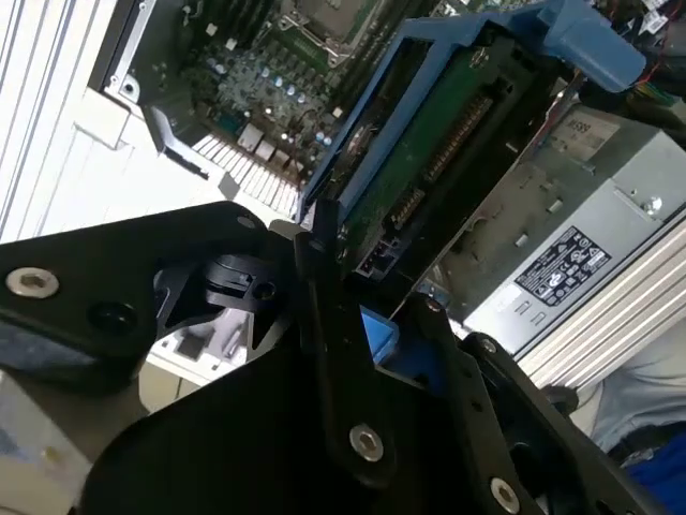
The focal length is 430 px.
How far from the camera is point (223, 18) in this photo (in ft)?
1.31

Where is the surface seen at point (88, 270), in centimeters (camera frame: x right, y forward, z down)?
(-4.4, 7.4, 0.3)

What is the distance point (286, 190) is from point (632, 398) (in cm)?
98.3

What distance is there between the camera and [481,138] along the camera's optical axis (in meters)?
0.11

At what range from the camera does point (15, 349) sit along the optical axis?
6.1cm

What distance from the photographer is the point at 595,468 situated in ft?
0.29

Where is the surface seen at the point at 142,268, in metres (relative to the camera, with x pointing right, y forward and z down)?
(-0.038, 0.080, 0.003)

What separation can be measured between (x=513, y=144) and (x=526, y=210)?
0.30 meters

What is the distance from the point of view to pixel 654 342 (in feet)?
3.11

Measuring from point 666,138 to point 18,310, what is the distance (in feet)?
1.25

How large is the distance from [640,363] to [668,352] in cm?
6.0

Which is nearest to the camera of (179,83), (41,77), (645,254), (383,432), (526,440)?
(383,432)

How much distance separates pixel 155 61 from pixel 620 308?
62.3 centimetres

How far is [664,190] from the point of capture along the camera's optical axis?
0.32 meters

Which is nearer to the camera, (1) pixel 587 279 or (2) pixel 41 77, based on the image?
(1) pixel 587 279

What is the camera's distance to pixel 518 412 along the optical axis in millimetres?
103

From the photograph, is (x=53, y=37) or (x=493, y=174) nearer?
(x=493, y=174)

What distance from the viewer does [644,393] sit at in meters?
0.95

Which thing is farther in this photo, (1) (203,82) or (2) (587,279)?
(1) (203,82)

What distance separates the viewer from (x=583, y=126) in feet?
1.24

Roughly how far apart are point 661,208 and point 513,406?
1.024 feet

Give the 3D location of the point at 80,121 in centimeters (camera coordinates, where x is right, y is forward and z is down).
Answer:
(-18.7, 30.2, -9.6)

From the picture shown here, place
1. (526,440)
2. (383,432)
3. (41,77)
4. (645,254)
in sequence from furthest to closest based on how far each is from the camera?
(41,77) → (645,254) → (526,440) → (383,432)
